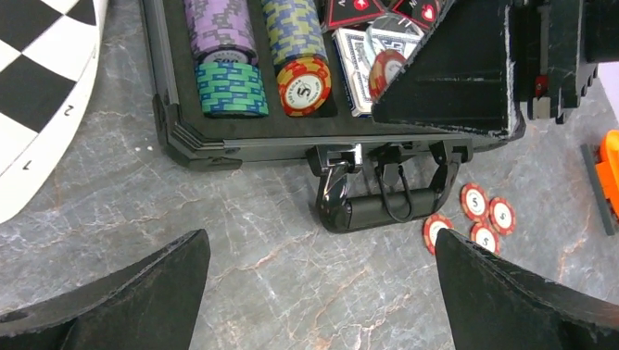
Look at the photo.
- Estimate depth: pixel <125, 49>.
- 10.7 inches
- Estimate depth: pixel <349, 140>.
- 10.7 inches
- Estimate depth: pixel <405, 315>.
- 12.3 inches
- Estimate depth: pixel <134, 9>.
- 11.2 inches
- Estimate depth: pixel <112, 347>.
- 3.2 inches
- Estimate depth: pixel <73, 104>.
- 9.3 inches
